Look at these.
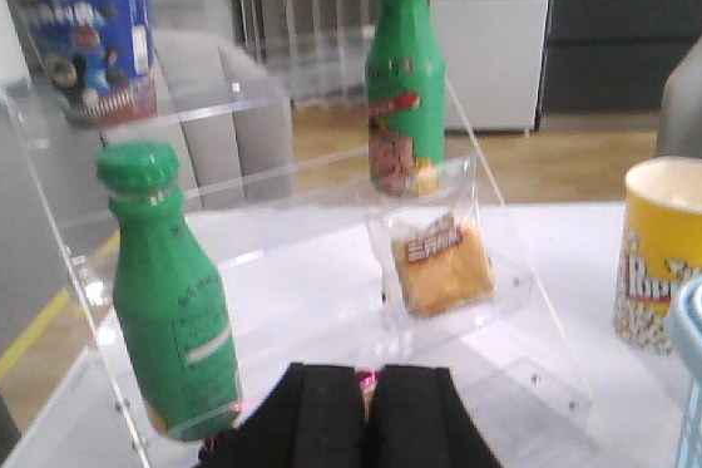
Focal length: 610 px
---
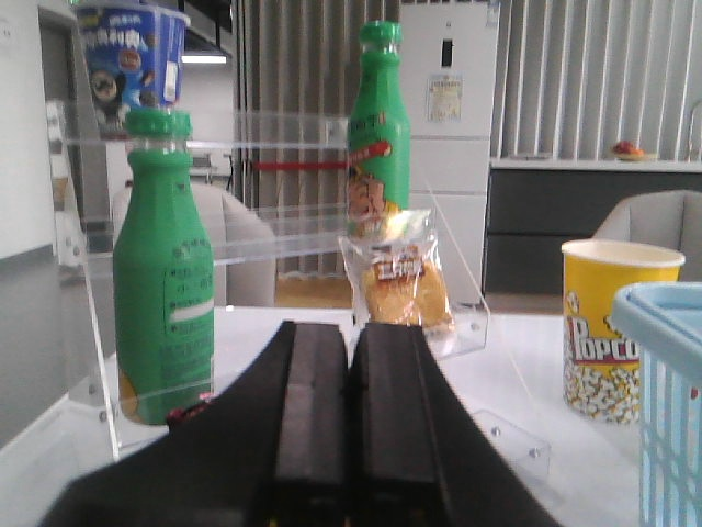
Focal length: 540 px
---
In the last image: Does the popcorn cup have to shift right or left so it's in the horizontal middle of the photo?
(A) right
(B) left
A
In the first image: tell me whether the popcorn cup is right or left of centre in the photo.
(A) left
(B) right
B
